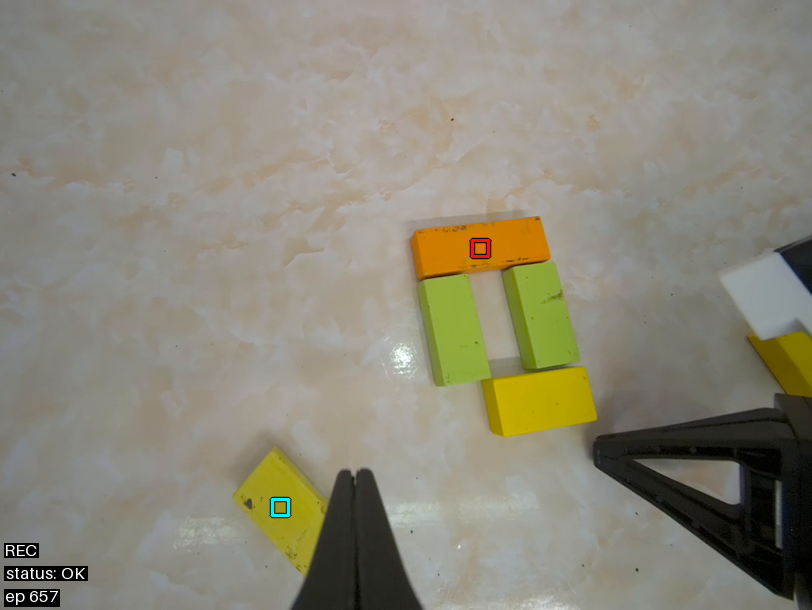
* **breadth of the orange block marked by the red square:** 0.03 m
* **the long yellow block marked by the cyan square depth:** 0.17 m
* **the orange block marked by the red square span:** 0.09 m
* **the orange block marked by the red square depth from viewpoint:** 0.22 m
